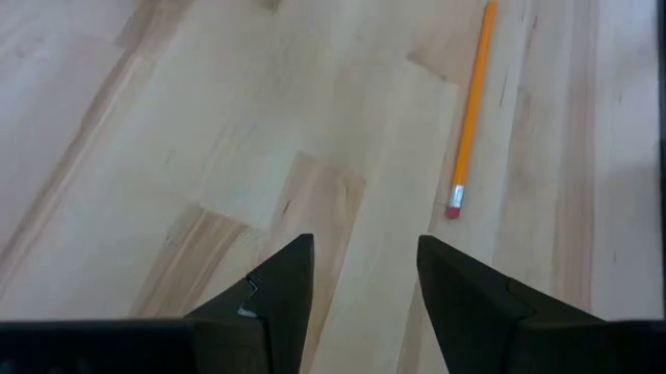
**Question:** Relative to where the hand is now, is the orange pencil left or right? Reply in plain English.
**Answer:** It's right for the orange pencil.

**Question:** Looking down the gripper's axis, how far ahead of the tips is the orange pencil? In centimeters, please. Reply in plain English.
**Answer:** It's 10.4 cm.

